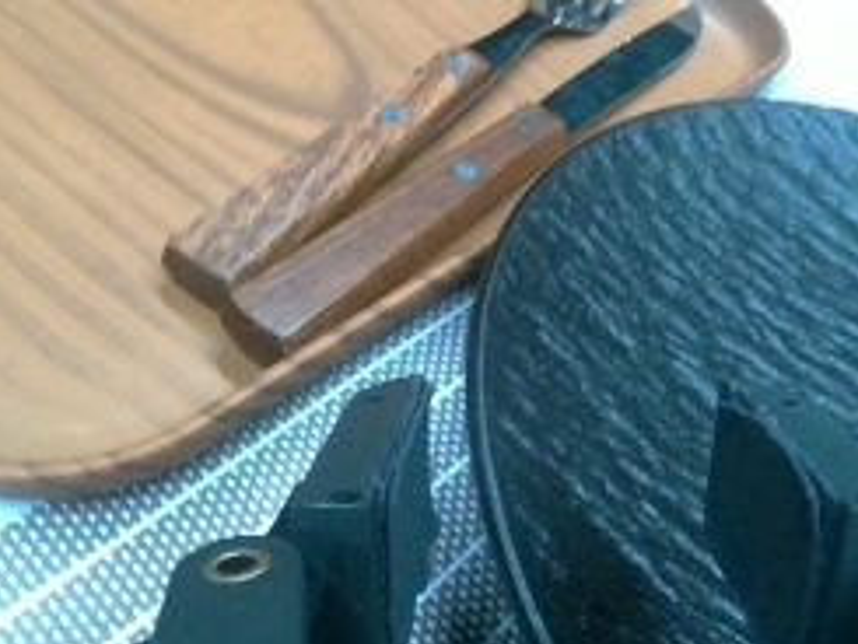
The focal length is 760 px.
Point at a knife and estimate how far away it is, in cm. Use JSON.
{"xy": [355, 264], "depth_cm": 14.0}
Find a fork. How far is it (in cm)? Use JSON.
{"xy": [302, 194], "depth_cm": 14.7}
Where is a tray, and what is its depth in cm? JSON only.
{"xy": [8, 134], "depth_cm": 15.0}
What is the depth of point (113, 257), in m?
0.140
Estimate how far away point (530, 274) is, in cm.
13.8
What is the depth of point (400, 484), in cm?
8.0
